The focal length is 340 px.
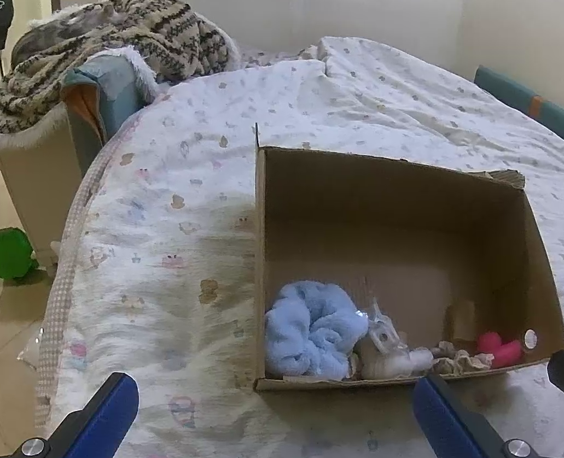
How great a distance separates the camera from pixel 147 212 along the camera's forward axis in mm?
407

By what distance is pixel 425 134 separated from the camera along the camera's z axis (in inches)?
32.48

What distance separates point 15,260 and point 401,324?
1.146m

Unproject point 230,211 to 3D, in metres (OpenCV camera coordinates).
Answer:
(-0.068, -0.024, 0.445)

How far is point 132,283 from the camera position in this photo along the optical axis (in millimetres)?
318

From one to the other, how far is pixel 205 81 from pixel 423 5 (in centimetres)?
146.7

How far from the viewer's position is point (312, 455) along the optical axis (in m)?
0.214

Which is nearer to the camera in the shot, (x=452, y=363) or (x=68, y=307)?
(x=452, y=363)

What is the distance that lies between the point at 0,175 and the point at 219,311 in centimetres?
211.1

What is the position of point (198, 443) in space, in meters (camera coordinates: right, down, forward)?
(-0.063, 0.158, 0.209)

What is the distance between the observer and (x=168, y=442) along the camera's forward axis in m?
0.208

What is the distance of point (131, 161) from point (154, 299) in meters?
0.234

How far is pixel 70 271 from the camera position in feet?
1.128

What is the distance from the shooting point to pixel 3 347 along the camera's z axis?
29.09 inches

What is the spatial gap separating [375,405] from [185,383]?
162 millimetres

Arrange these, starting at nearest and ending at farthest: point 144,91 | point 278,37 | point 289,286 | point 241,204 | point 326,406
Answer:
point 326,406 → point 289,286 → point 241,204 → point 144,91 → point 278,37

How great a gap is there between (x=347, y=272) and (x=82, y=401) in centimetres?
28.3

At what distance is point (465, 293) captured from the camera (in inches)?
13.41

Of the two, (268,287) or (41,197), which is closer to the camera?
(268,287)

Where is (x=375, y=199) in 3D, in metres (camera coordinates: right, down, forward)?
(0.094, -0.031, 0.331)

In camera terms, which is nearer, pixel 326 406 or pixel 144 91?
pixel 326 406

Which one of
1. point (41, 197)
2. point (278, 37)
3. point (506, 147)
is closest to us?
point (41, 197)

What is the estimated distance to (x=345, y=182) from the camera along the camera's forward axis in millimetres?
309
